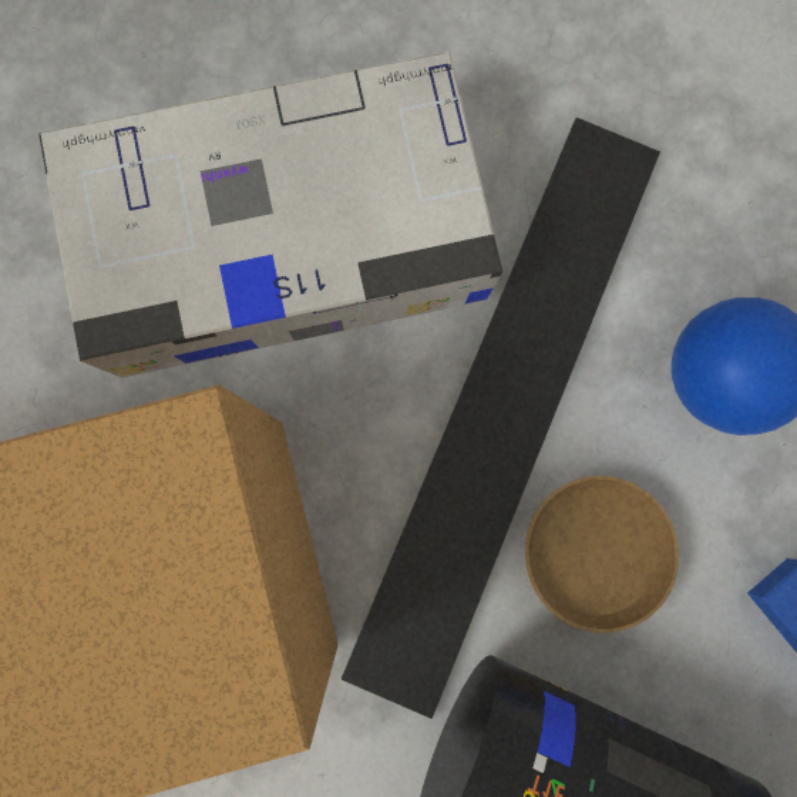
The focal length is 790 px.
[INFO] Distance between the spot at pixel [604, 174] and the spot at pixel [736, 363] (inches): 3.5 inches
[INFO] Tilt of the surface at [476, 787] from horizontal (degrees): 2 degrees
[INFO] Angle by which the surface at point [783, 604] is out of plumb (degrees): 89 degrees
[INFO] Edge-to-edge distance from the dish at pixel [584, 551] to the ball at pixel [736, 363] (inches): 1.2 inches
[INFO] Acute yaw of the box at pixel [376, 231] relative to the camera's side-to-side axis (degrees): 12 degrees
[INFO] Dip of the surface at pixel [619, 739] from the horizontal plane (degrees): 61 degrees
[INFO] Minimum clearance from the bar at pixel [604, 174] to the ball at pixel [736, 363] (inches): 1.1 inches
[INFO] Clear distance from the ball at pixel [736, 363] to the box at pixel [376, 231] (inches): 2.5 inches
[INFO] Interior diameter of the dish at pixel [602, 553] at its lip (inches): 1.9 inches
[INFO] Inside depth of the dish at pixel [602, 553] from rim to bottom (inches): 0.3 inches
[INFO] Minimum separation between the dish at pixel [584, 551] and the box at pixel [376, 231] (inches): 2.7 inches
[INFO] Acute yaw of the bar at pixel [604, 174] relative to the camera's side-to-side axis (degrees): 67 degrees
